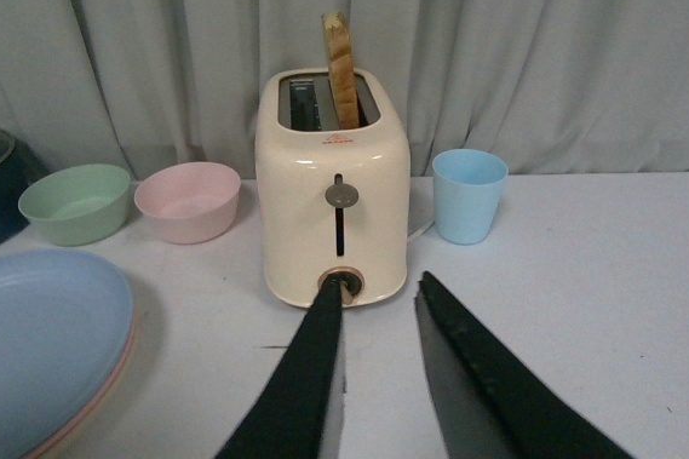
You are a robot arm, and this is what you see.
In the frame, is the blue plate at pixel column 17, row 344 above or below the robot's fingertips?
below
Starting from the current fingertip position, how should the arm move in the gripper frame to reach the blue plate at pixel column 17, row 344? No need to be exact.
0.26 metres to the left; 0.26 metres down; 0.20 metres forward
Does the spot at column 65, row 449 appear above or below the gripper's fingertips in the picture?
below
